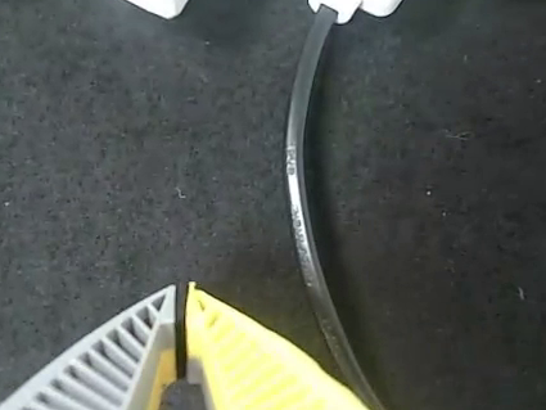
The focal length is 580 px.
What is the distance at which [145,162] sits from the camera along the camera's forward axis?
150mm

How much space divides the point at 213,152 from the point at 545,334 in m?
0.090

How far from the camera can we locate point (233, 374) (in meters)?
0.102

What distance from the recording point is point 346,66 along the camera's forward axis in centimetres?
15.6

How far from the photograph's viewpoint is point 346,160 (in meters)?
0.151

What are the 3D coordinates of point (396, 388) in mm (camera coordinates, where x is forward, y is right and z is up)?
(140, 29, -43)

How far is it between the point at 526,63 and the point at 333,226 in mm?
64

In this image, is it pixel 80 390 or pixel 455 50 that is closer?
pixel 80 390

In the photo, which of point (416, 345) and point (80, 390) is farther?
point (416, 345)

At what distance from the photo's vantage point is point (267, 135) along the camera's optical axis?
15.2cm

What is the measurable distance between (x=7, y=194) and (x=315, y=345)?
88 mm

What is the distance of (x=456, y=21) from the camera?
15.8cm

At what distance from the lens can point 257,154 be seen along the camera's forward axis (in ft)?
0.495

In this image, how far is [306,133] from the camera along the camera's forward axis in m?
0.152

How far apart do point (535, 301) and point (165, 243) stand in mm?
89

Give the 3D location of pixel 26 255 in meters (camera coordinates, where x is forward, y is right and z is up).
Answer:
(0.145, -0.063, -0.013)
